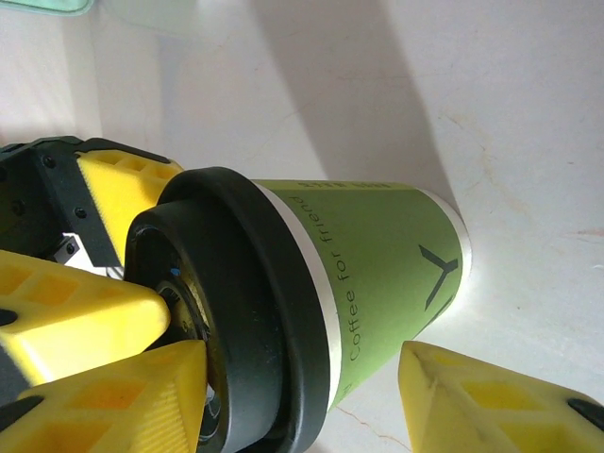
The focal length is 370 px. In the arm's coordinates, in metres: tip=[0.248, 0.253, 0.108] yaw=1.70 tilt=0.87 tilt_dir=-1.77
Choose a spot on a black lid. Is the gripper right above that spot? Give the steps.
Black lid: pixel (255, 311)
Spot straight below the gripper: (305, 359)
Gap right in the image ≈ -0.003 m
Gap up in the image ≈ 0.017 m
Image right, in the arm's axes = (cos(yaw), sin(yaw)) = (cos(1.70), sin(1.70)) = (-0.129, 0.992)
Image up, in the arm's axes = (-sin(yaw), cos(yaw)) = (-0.992, -0.129)
Move = gap right × image right + gap up × image up = -0.003 × (-0.129, 0.992) + 0.017 × (-0.992, -0.129) = (-0.016, -0.005) m
New position = tip + move = (0.248, 0.253) + (-0.016, -0.005) = (0.232, 0.248) m
Length of the move = √((-0.016)² + (-0.005)²) = 0.017 m
Lined up (within 0.02 m)? 0.017 < 0.02, so yes
